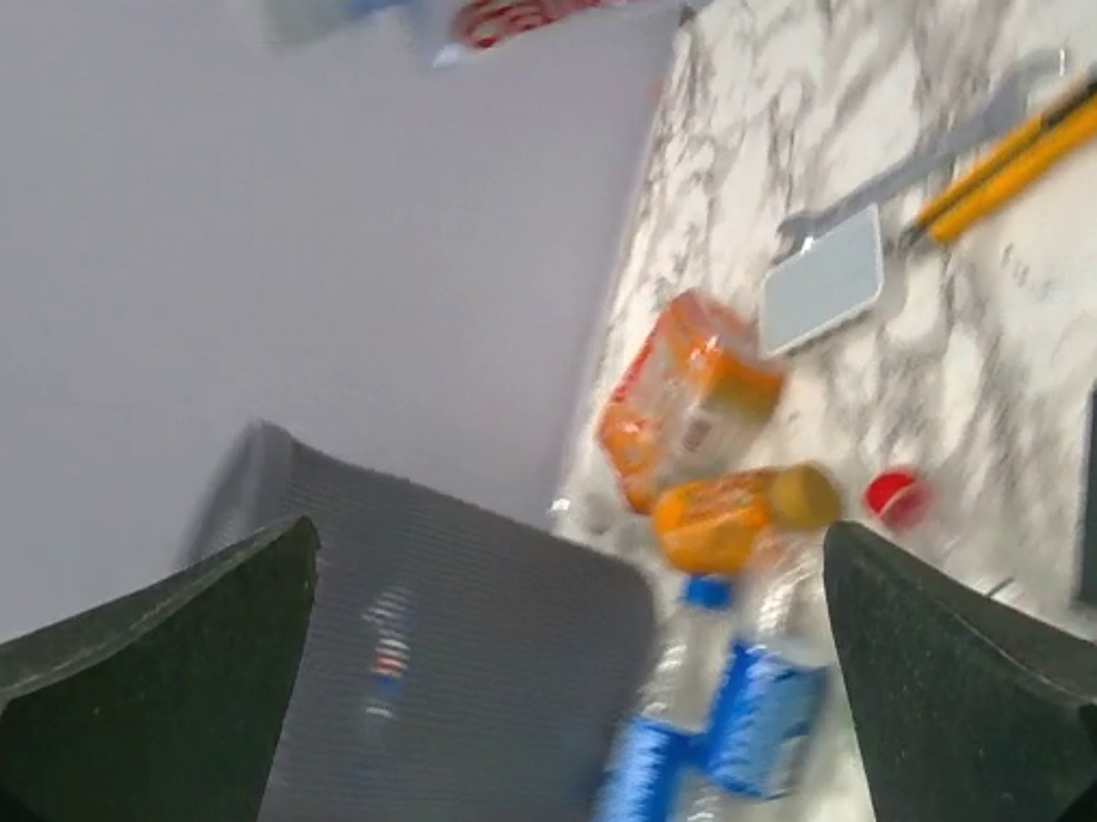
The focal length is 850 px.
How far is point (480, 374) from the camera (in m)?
0.792
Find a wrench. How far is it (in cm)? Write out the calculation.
Position in the image: (1002, 113)
Endpoints: (794, 246), (1066, 59)
Span in the image = √((1066 − 794)² + (246 − 59)²) = 330 px
Physical span ≈ 19.1 cm
Depth = focal length × physical span / span in the image = 850 × 19.1 / 330 = 49.2 cm
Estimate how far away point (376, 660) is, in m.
0.474
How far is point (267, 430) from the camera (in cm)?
50.3
